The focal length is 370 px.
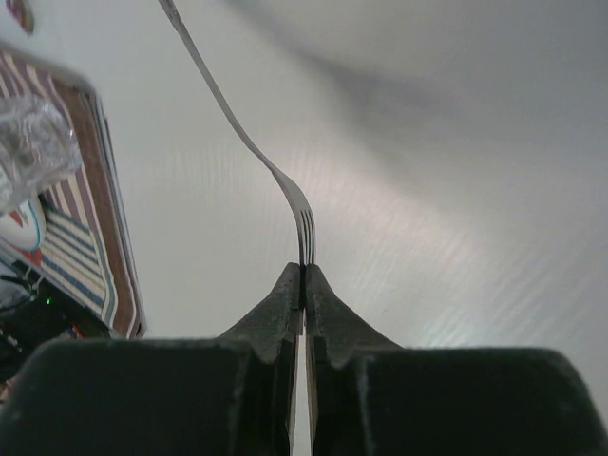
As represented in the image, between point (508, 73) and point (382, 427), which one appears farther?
point (508, 73)

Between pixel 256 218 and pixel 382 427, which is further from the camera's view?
pixel 256 218

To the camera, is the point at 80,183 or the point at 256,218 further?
the point at 80,183

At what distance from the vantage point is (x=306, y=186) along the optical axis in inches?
7.92

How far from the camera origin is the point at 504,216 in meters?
0.156

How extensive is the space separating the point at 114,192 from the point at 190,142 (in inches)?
4.69

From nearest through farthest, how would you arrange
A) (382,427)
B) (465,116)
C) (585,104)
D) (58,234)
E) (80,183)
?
(382,427) → (585,104) → (465,116) → (80,183) → (58,234)

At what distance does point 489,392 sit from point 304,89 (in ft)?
0.531

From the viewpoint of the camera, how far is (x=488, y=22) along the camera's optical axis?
125 millimetres

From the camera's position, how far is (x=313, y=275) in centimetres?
12.6

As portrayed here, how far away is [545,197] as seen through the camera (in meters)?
0.144

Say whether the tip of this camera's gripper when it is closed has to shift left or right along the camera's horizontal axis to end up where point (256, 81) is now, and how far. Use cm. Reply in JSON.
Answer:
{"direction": "left", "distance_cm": 2.3}

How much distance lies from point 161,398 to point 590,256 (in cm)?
17.1

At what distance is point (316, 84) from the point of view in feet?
0.549

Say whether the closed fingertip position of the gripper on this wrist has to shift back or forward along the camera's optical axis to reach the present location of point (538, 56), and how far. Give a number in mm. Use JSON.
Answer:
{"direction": "back", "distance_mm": 27}

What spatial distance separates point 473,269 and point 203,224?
0.591 feet

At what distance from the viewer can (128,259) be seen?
0.359m

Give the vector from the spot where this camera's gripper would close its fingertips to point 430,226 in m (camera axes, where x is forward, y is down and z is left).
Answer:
(0.027, -0.017, -0.061)

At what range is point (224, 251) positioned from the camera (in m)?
0.272

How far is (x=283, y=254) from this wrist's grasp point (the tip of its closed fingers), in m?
0.092

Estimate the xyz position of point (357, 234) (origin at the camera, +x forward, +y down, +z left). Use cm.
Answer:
(20.1, 0.3, -2.7)

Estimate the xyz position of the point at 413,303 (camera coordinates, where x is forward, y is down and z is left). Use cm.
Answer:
(20.7, 4.2, -5.9)

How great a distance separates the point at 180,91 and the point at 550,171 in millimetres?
188

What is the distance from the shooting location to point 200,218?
265 mm

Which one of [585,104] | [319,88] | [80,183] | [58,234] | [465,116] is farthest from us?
[58,234]

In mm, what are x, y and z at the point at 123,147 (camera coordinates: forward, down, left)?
(268, -58, 134)
